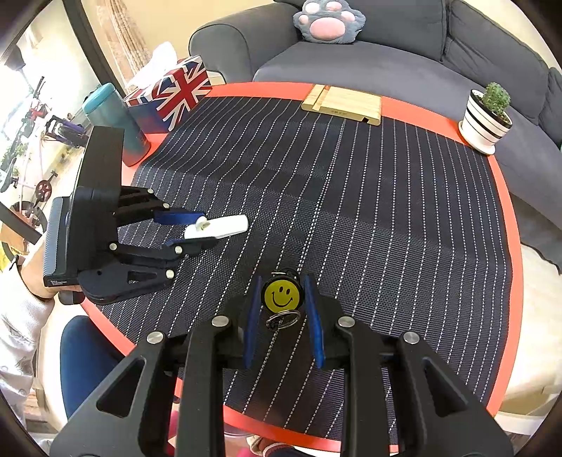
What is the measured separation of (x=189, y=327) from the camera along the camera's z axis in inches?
7.35

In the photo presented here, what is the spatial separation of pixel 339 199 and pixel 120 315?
0.30 metres

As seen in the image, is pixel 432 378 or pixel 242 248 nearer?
pixel 432 378

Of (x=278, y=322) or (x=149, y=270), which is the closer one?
(x=278, y=322)

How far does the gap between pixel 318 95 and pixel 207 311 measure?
1.165 ft

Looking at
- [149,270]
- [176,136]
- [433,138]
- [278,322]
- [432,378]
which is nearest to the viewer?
[432,378]

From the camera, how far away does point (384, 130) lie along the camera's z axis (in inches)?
11.01

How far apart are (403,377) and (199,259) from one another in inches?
8.40

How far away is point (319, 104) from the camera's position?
308 millimetres

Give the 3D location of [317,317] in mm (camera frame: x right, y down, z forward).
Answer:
(15, 38, 84)

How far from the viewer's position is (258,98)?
1.162 ft

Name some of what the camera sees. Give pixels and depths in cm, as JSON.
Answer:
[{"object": "wooden stand", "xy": [342, 104], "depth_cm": 29.5}, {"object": "smiley keychain", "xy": [281, 294], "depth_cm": 11.9}]

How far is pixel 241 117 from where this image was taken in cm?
32.5

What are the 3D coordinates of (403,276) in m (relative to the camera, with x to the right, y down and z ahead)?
(0.121, 0.048, 0.186)

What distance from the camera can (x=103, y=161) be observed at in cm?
9.3

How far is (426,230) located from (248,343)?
22.0 centimetres

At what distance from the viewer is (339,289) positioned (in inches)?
7.48

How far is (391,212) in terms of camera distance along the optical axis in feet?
0.71
